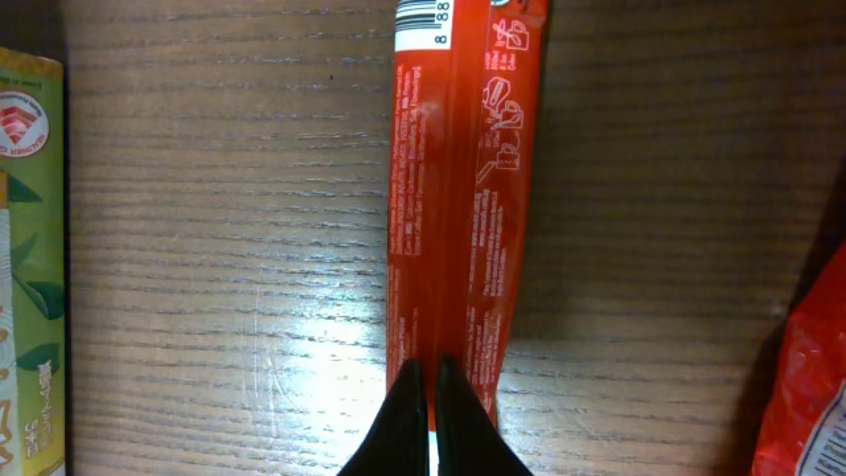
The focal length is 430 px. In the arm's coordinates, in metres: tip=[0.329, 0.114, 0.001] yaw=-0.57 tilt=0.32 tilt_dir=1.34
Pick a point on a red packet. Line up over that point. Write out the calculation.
Red packet: at (468, 40)
Going straight down, the gripper lands at: (425, 365)
Error right in the image ≈ 0.010 m
Error up in the image ≈ 0.075 m
Image right, in the arm's axes = (cos(yaw), sin(yaw)) = (cos(-0.57), sin(-0.57)) = (0.842, -0.540)
Image up, in the arm's axes = (-sin(yaw), cos(yaw)) = (0.540, 0.842)
Move = error right × image right + error up × image up = 0.010 × (0.842, -0.540) + 0.075 × (0.540, 0.842) = (0.049, 0.058) m
Goal = tip + move = (0.329, 0.114) + (0.049, 0.058) = (0.378, 0.172) m
Distance to move = √(0.049² + 0.058²) = 0.076 m
Lined up before moving (within 0.02 m)? 0.076 ≥ 0.02, so no
